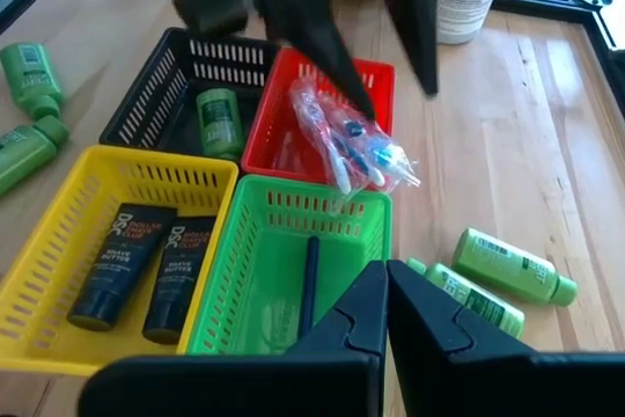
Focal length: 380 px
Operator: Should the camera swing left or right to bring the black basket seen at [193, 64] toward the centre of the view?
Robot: left
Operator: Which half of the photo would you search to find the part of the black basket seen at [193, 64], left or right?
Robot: left
